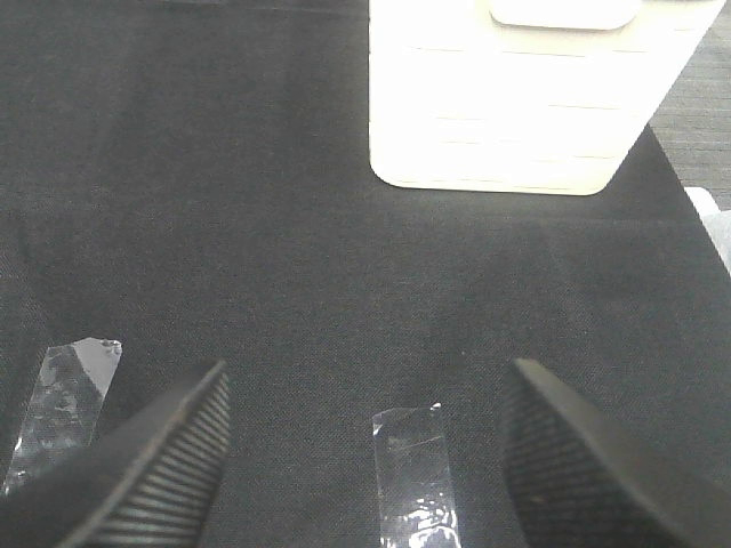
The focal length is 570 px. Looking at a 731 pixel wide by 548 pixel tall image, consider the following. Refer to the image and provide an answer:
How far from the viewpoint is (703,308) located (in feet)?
1.384

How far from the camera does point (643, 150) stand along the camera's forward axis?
1.736 feet

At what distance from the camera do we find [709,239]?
46.3 centimetres

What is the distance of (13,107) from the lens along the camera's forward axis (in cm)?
52.9

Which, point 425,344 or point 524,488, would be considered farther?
point 425,344

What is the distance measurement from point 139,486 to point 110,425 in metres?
0.303

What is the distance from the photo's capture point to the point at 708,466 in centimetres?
35.0

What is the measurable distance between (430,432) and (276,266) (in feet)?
0.540

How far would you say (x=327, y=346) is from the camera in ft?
1.277

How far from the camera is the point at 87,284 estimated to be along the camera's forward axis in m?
0.412

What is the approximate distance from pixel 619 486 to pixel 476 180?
41.1cm

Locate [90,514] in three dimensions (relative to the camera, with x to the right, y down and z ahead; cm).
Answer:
(-3.4, 3.2, 7.1)

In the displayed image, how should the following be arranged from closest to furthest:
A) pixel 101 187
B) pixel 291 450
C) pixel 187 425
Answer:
pixel 187 425 → pixel 291 450 → pixel 101 187

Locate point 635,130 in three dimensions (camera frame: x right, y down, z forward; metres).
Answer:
(0.199, -0.091, 0.426)

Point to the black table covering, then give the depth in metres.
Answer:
[230, 206], 0.465 metres

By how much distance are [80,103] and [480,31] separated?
380mm

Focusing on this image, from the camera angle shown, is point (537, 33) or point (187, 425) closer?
point (187, 425)

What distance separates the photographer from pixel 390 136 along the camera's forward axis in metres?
0.443
